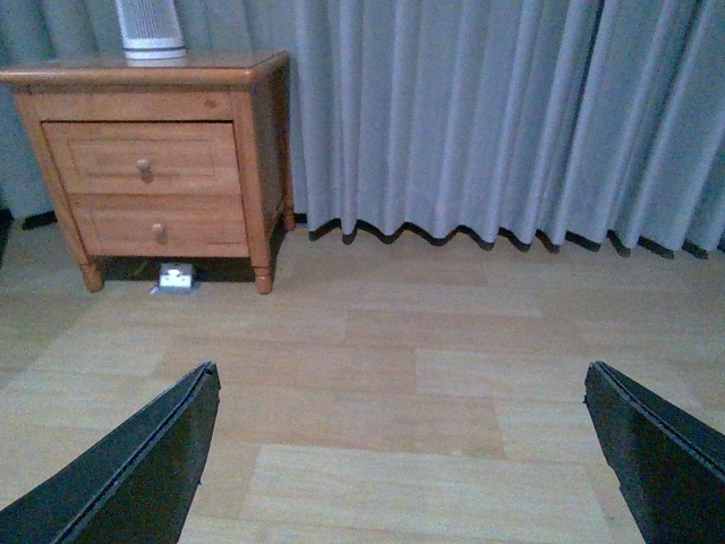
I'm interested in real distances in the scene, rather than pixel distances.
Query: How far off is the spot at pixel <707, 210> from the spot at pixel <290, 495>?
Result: ~128.1 cm
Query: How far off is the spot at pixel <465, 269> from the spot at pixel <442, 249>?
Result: ~11.7 cm
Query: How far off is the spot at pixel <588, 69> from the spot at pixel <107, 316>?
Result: ~124.8 cm
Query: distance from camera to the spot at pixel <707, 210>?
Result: I'd say 121.1 cm.
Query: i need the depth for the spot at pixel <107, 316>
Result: The spot at pixel <107, 316> sits about 101.6 cm away.
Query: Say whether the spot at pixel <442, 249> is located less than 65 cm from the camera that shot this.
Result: no
